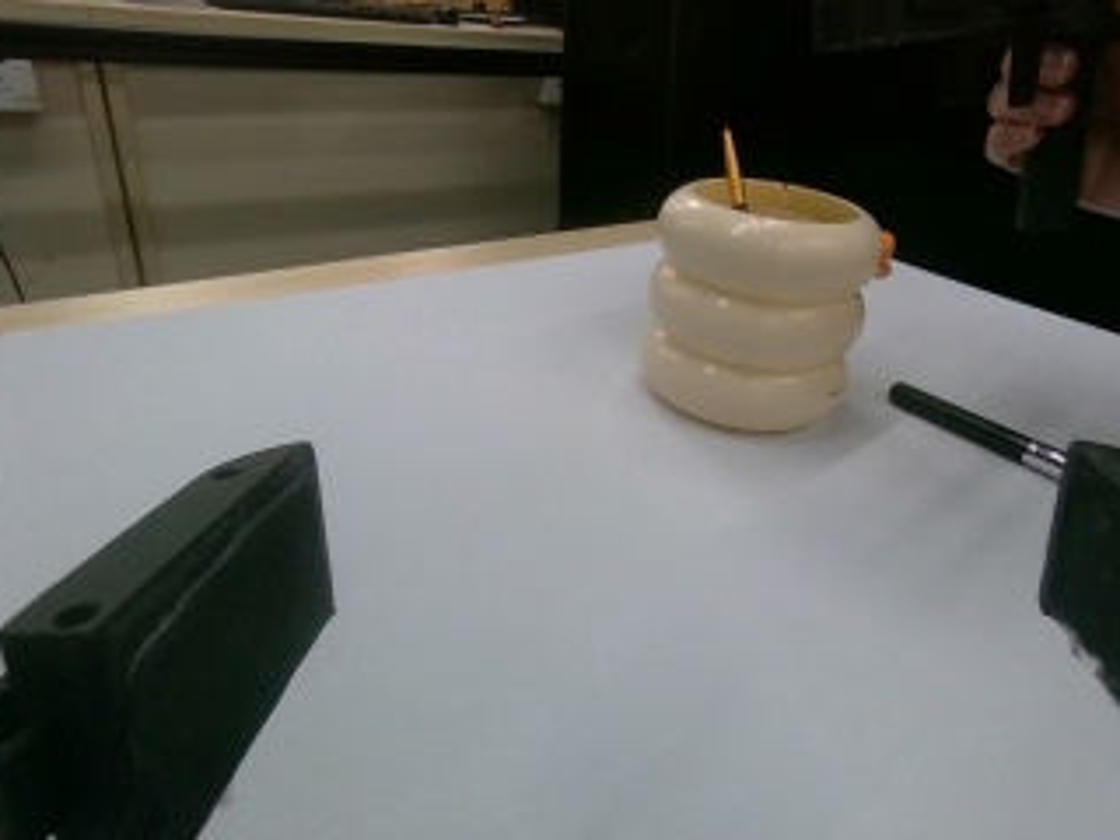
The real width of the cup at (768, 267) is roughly 3.8 in.
